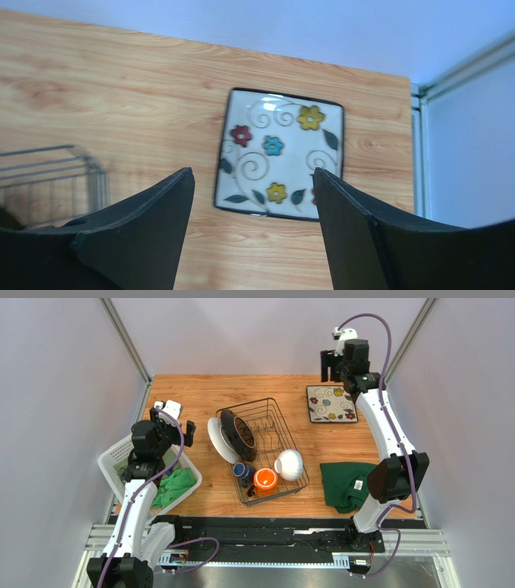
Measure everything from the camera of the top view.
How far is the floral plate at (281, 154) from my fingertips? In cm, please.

30.3 centimetres.

